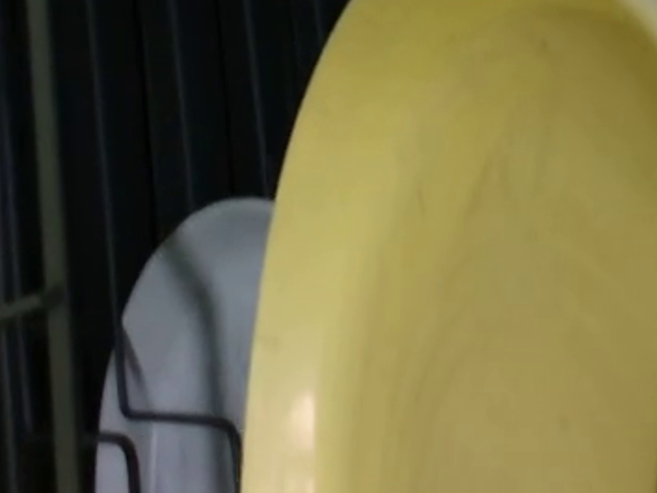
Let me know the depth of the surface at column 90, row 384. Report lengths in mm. roughly 356 mm
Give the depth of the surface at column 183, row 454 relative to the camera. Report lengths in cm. roughly 34.5 cm
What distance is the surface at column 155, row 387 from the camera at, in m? roughly 0.346 m
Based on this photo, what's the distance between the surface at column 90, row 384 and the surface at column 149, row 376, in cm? roughly 2.3 cm
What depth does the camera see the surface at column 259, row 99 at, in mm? roughly 396 mm
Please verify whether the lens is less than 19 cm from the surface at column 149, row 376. no
